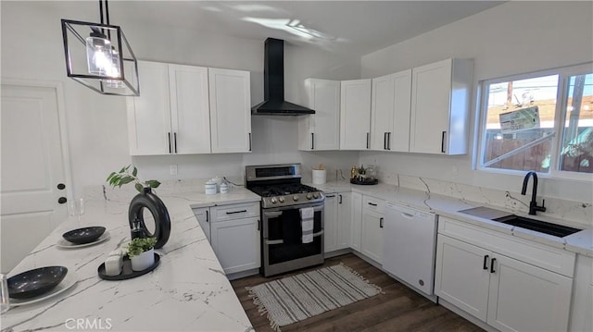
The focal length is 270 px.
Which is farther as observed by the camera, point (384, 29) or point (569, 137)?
point (384, 29)

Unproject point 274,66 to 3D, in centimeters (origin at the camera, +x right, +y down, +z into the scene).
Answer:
(-28, -128, 345)

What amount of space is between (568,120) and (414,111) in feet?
4.09

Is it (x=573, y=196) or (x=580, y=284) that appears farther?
(x=573, y=196)

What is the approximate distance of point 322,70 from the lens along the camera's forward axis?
13.0ft

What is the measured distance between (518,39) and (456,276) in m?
2.20

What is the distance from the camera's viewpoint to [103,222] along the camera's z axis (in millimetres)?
2064

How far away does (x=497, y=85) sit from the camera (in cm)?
267

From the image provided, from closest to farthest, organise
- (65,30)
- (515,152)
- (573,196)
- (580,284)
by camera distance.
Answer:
(65,30) < (580,284) < (573,196) < (515,152)

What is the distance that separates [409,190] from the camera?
343 centimetres

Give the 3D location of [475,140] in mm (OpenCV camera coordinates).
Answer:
(1856, -269, 2793)

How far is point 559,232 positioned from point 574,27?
1.61m

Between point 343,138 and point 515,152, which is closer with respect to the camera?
point 515,152

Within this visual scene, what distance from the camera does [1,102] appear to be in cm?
250

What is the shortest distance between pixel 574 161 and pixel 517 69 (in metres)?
0.91

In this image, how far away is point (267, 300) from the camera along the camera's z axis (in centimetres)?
266

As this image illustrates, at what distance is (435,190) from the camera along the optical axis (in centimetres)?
319

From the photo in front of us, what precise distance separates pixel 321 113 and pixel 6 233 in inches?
141

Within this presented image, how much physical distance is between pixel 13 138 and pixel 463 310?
14.5ft

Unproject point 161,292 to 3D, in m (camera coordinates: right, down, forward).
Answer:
(-0.56, 0.53, 1.13)

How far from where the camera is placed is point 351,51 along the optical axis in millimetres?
3926

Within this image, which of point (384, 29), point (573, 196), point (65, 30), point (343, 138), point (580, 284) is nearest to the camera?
point (65, 30)

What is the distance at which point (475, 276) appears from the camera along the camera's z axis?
2211mm
